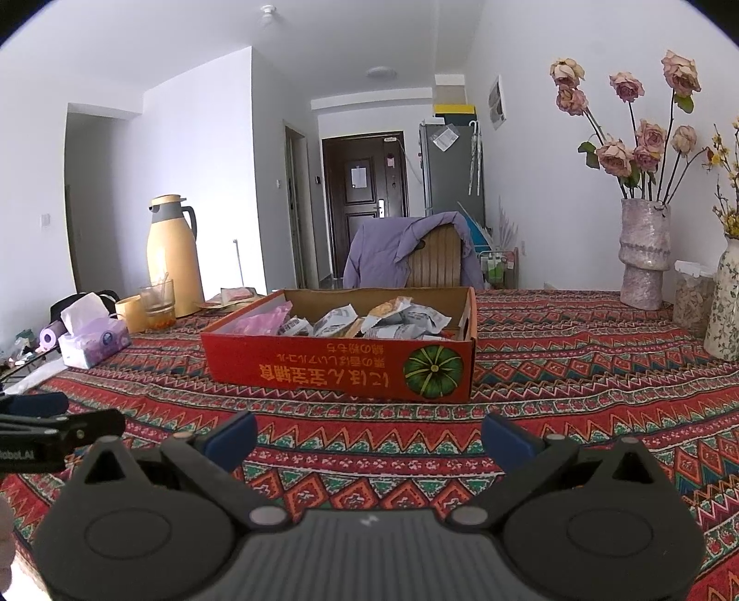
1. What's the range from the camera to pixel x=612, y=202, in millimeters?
827 mm
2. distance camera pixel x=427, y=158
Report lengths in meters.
2.825 m
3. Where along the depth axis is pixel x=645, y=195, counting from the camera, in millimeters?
497 mm
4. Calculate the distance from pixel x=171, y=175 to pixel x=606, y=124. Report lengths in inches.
132.9 in
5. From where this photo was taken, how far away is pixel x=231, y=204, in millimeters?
2698 mm
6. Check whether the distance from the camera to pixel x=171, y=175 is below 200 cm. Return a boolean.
False
